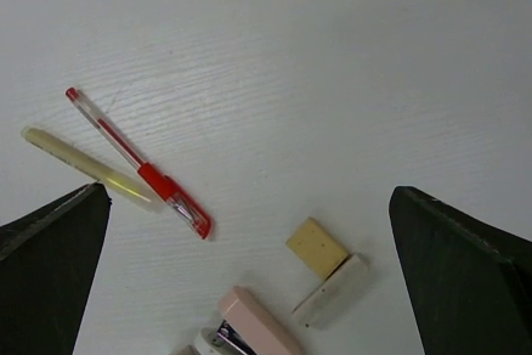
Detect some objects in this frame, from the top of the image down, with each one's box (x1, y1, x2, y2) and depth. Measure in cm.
red pen: [66, 88, 213, 240], 31.5 cm
yellow pen: [22, 126, 163, 212], 34.0 cm
tan block: [287, 218, 350, 281], 28.4 cm
white eraser: [293, 254, 369, 327], 27.3 cm

